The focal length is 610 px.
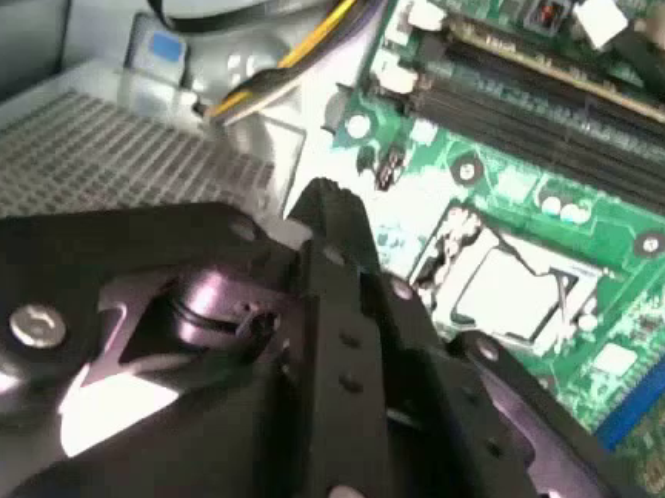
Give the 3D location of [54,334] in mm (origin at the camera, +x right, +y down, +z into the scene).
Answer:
(-33, 10, 70)

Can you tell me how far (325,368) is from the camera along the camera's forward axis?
0.276ft

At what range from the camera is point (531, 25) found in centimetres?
18.6

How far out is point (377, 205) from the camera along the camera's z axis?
0.21 meters

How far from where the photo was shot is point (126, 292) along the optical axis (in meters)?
0.09

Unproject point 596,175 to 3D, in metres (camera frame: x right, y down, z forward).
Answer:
(0.084, -0.023, 0.204)

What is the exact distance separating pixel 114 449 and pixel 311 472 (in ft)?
0.07

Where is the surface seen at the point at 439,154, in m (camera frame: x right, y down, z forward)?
(0.034, -0.031, 0.203)

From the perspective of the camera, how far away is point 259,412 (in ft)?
0.27

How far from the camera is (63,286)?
0.255 ft

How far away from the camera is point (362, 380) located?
3.38 inches

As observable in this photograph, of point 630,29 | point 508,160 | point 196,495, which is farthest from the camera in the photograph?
point 508,160

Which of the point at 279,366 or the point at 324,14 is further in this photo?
the point at 324,14

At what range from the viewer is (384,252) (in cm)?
22.0

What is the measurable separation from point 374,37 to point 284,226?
0.261ft

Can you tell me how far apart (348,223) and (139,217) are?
0.06m

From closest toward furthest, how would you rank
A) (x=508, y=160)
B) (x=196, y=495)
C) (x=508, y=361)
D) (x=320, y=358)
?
(x=196, y=495) → (x=320, y=358) → (x=508, y=361) → (x=508, y=160)

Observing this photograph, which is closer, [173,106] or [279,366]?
[279,366]

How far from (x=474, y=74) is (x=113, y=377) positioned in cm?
13.9

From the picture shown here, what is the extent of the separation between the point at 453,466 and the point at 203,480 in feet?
0.11

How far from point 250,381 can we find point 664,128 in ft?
0.55

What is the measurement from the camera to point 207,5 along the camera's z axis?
0.18 metres

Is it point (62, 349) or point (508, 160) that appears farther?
point (508, 160)
